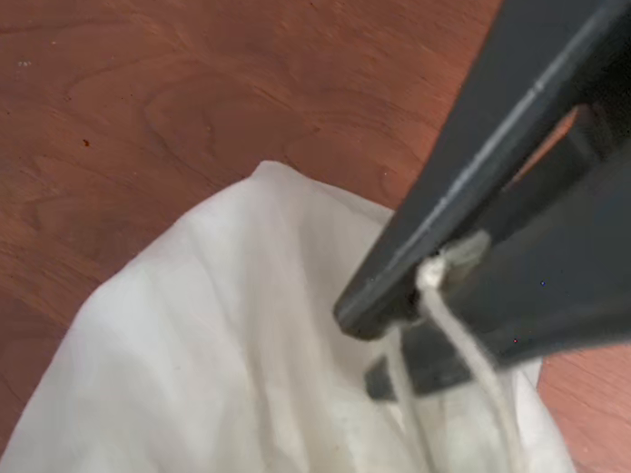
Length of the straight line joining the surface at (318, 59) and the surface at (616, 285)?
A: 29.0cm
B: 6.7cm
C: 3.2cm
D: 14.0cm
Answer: A
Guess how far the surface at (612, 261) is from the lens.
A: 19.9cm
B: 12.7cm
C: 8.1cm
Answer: C
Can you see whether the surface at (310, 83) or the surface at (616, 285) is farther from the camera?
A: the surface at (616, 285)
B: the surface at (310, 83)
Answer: B
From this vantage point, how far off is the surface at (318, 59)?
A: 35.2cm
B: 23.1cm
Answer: A
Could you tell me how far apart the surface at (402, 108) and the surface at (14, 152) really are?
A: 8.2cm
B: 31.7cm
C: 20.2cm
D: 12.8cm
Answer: C
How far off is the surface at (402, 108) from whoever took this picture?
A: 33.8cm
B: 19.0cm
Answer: A
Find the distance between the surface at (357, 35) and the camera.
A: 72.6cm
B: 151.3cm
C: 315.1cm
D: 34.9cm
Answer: D
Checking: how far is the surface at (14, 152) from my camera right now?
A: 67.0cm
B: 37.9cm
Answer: B
